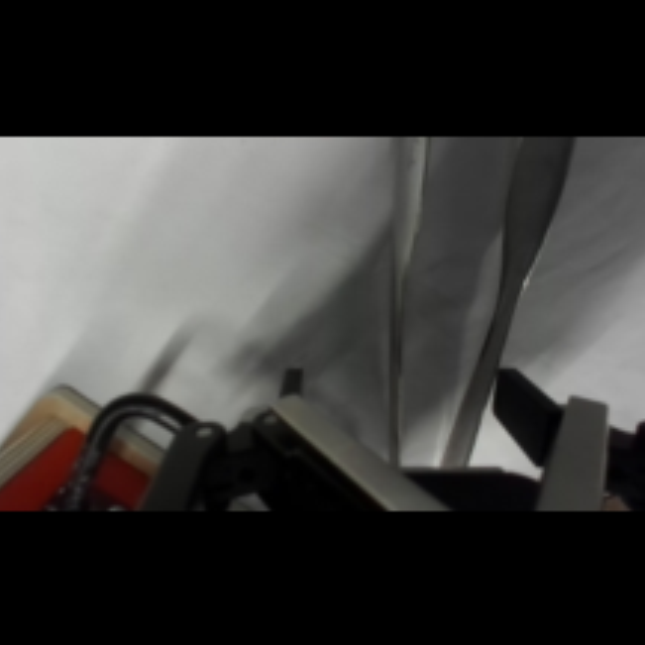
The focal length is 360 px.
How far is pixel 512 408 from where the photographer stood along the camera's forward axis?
0.426 feet

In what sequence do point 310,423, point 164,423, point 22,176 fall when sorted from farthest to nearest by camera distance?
point 22,176 → point 164,423 → point 310,423

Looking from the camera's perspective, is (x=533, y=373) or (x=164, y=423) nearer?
(x=164, y=423)

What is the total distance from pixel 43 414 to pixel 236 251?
0.394 ft

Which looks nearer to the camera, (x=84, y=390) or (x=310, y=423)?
(x=310, y=423)

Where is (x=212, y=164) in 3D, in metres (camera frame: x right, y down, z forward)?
(-0.046, -0.066, 0.153)

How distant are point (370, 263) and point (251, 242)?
5.4 cm

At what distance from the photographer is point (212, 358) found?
17.4 centimetres

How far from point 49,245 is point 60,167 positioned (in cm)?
3.3

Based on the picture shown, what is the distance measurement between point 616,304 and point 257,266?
176mm

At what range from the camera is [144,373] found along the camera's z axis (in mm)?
175

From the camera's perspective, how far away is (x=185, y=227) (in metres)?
0.16

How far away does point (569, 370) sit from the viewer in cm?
18.3

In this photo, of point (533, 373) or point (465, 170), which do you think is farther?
point (533, 373)

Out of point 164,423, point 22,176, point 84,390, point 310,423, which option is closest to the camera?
point 310,423

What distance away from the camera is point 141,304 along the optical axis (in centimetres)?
16.6

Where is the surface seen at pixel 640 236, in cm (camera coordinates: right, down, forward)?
(14.9, -4.1, 16.7)

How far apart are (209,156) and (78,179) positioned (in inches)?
2.18

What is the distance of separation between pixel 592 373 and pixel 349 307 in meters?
0.13

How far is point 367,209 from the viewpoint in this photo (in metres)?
0.16

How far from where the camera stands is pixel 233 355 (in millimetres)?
174

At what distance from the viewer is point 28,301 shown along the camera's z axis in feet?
0.54

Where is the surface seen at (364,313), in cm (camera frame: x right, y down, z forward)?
(2.0, -0.4, 17.1)
